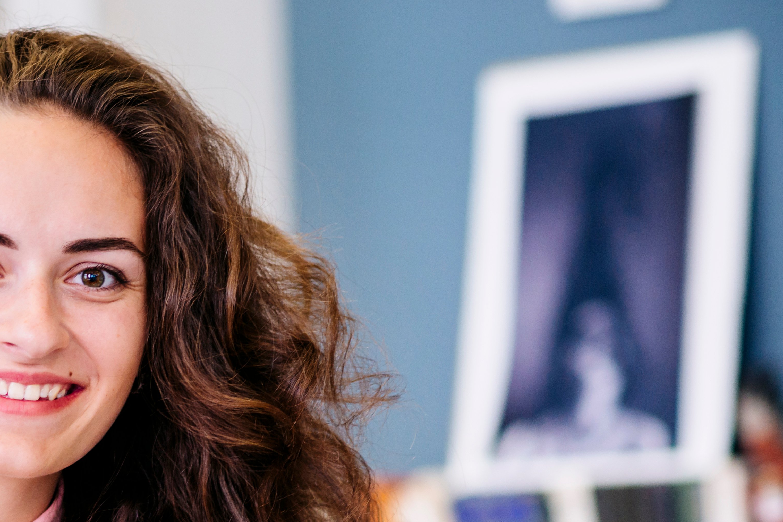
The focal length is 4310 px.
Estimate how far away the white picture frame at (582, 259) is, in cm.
294.1
